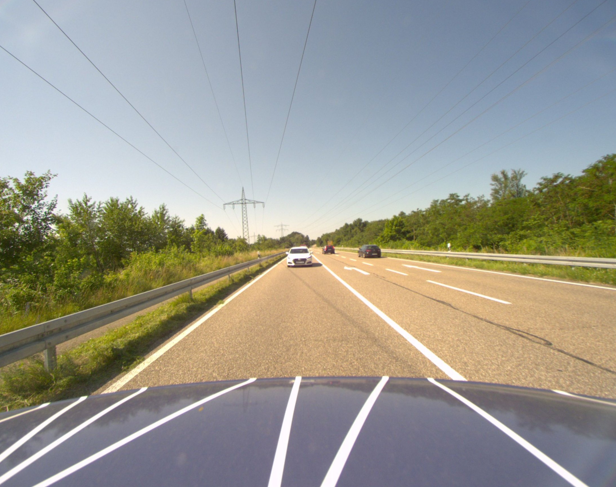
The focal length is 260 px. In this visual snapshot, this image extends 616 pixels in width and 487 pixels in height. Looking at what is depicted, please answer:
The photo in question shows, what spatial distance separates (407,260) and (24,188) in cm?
2303

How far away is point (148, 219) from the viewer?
30233mm

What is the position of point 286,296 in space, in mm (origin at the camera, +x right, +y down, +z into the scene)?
(-728, 1761, 8553)

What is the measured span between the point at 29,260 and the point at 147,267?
171 inches

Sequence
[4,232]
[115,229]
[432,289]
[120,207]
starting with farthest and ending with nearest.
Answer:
[120,207], [115,229], [4,232], [432,289]

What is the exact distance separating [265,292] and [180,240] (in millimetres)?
23282

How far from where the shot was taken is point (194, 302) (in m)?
7.58

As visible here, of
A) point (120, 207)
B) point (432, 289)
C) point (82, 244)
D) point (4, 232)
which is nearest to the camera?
point (432, 289)

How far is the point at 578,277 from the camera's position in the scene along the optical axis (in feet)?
29.1

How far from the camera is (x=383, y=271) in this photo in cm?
1485

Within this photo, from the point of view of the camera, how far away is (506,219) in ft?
75.5

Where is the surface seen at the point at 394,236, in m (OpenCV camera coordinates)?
(15.22, -1.26, 46.17)

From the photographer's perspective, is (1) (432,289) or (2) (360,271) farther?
(2) (360,271)

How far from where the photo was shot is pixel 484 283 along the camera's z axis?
964 cm

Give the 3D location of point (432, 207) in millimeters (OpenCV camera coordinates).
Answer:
(17173, -4887, 36368)

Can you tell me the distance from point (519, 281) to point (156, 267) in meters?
16.0

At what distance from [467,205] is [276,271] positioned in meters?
26.6

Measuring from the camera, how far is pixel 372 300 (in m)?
7.41

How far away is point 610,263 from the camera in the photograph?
970cm

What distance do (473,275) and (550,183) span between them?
13.2 metres

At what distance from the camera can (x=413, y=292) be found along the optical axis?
8.41 m

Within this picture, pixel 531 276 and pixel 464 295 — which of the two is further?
pixel 531 276

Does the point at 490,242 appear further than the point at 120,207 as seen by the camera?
No
